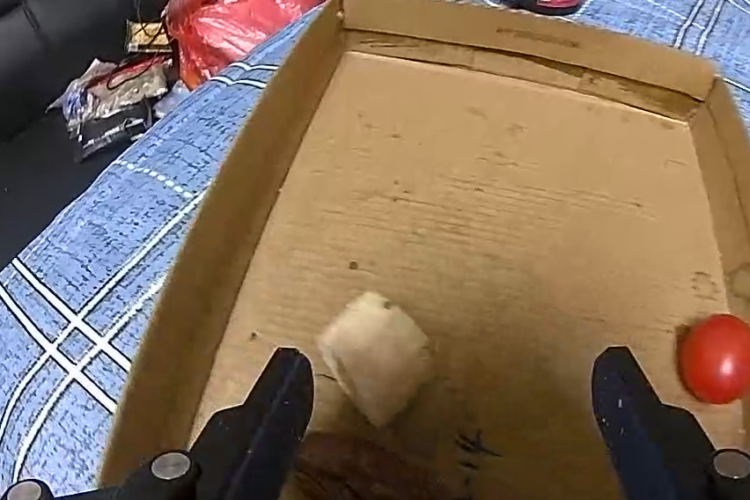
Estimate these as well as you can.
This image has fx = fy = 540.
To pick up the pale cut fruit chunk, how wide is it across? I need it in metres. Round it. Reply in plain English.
0.03 m, roughly.

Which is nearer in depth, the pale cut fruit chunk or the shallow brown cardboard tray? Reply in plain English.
The pale cut fruit chunk is closer.

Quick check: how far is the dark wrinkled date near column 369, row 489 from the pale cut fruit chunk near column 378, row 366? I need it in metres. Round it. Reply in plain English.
My estimate is 0.03 m.

